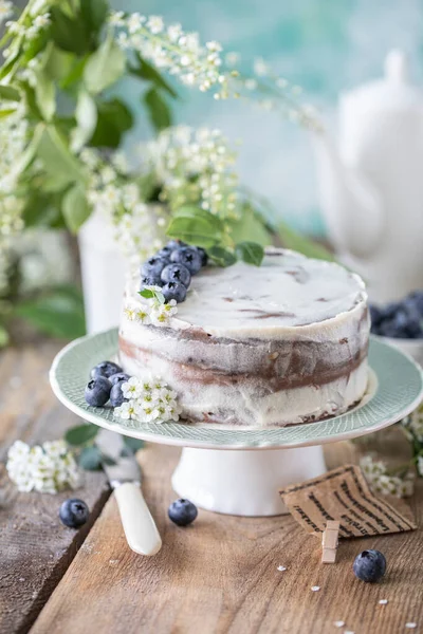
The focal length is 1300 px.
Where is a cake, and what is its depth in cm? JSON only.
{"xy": [258, 343], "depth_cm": 73.8}
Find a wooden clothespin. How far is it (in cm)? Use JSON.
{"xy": [330, 542], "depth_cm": 74.8}
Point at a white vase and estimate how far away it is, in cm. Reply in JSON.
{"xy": [100, 274], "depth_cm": 104.0}
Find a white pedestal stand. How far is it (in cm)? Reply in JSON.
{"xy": [244, 478], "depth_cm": 80.0}
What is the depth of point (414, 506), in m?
0.811
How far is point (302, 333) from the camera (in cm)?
74.3
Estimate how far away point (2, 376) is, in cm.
105.1
